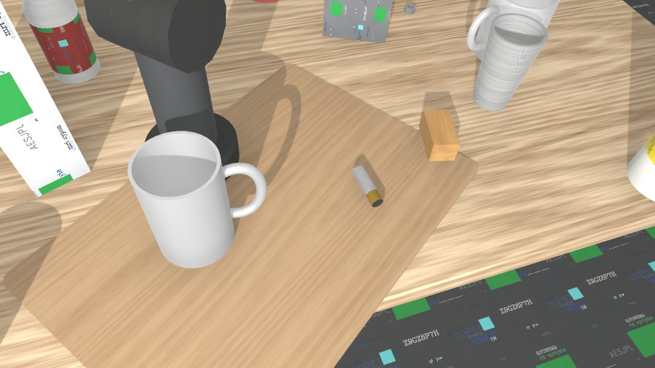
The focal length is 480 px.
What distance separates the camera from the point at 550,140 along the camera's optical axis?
1.955 ft

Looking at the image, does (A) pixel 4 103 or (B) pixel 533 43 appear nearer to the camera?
(A) pixel 4 103

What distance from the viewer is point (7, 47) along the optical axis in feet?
1.278

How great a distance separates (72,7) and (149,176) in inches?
10.79

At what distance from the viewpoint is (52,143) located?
18.62 inches

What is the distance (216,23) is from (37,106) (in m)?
0.188

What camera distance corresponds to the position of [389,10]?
0.658 m

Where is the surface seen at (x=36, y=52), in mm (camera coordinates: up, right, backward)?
(179, -396, -648)

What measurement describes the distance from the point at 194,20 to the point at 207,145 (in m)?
0.103

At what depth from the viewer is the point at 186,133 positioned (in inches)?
16.35

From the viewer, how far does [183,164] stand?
44.7 centimetres

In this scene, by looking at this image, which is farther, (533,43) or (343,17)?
(343,17)

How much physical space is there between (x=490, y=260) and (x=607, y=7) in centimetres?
57.0

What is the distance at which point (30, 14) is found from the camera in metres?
0.538

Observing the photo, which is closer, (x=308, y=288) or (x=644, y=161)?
(x=308, y=288)

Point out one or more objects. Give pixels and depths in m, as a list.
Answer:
- block (438, 135): 0.548 m
- battery (367, 186): 0.516 m
- cup (507, 58): 0.552 m
- mug (195, 214): 0.395 m

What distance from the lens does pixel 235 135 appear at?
1.722ft

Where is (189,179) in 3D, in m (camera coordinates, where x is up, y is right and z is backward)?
(0.004, -0.135, -0.466)
